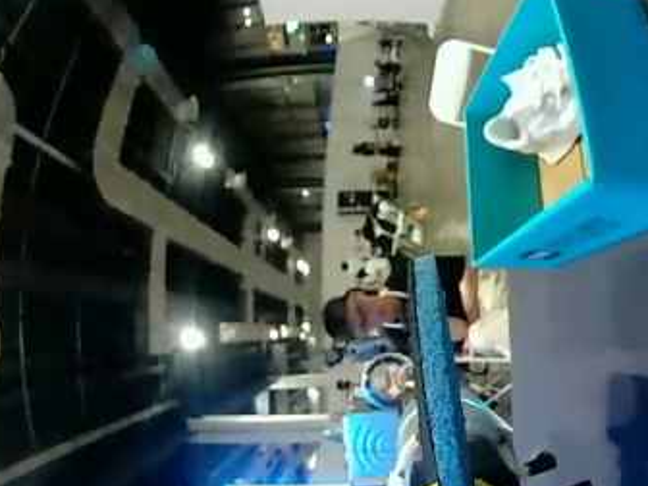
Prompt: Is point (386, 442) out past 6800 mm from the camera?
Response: no

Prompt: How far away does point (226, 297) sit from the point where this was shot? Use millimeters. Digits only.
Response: 7645

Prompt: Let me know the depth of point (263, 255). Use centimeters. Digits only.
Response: 786.8

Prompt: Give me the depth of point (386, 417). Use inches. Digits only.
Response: 115.0

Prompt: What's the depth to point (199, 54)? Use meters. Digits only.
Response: 7.175

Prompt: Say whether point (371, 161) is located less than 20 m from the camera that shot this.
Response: yes

